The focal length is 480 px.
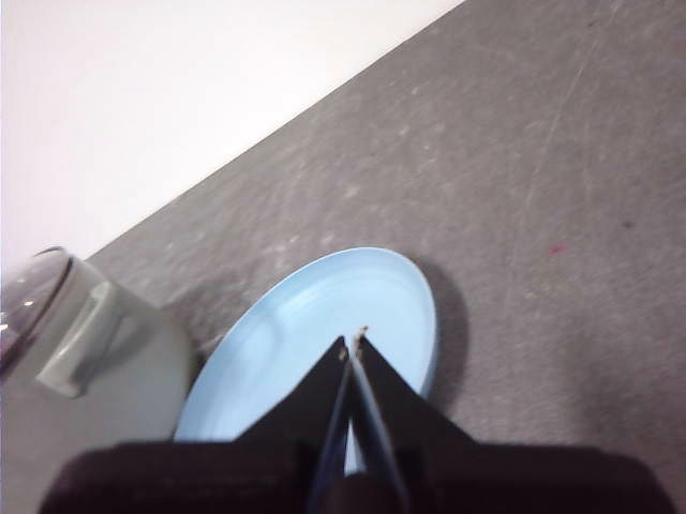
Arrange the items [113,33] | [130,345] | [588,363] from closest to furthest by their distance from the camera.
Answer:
[588,363], [130,345], [113,33]

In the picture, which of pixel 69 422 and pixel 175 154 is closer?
pixel 69 422

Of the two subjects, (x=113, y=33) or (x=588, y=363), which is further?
(x=113, y=33)

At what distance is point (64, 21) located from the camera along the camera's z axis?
0.718 metres

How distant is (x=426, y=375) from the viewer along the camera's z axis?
0.784ft

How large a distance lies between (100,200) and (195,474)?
1004 millimetres

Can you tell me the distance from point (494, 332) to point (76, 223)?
0.955 m

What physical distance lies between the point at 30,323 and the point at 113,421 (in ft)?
0.251

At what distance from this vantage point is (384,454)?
0.082m

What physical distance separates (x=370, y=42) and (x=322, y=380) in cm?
70.0

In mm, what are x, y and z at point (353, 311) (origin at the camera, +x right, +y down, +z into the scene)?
(1, 39, 342)

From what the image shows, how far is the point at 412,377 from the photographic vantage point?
268mm

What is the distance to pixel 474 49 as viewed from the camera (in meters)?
0.528

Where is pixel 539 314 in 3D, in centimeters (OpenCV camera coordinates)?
(9.7, 3.0, 25.1)

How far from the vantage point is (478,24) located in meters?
0.571

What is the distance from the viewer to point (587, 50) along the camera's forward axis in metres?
0.388

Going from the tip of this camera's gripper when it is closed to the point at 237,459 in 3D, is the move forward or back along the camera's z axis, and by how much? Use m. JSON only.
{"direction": "back", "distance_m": 0.079}

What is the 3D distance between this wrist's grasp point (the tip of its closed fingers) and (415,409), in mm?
46

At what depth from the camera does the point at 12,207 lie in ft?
3.112

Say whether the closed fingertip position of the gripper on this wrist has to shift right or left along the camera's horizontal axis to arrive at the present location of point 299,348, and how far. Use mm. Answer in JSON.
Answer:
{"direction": "left", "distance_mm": 38}

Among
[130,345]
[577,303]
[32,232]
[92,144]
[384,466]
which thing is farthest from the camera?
[32,232]

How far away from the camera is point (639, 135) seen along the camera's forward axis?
0.291m

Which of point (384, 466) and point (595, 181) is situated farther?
point (595, 181)

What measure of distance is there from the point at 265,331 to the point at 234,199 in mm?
354

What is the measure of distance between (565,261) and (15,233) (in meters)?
1.088

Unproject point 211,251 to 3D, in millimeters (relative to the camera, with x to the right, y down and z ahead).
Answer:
(-175, -6, 604)

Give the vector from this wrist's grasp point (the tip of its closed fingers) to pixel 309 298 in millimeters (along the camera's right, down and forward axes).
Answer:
(-33, 8, 244)
